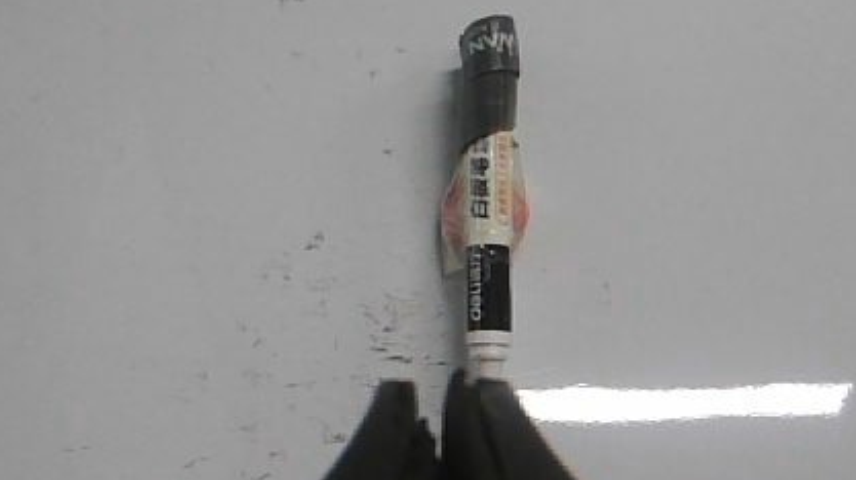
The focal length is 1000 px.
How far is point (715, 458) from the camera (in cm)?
33.3
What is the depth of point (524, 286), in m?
0.346
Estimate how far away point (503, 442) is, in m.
0.104
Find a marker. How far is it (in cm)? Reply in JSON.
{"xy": [485, 208], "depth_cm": 32.6}
